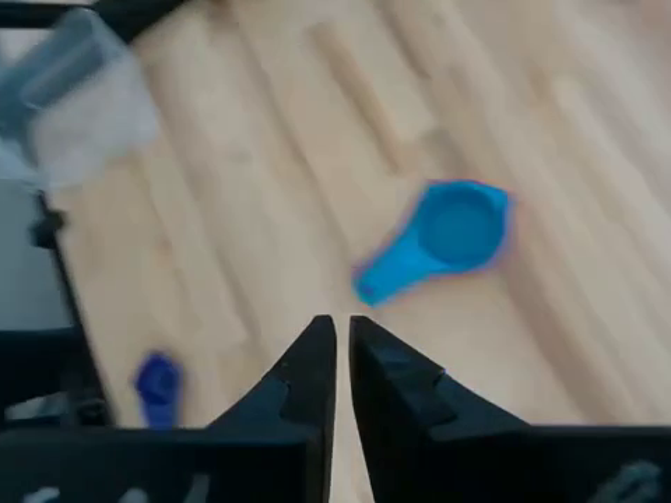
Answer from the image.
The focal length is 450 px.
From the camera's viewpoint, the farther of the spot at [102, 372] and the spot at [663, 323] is the spot at [102, 372].
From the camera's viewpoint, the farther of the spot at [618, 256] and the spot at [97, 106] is the spot at [97, 106].
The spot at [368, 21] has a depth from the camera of 19.4 inches.
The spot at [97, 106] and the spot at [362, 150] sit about 14.4 inches from each other.
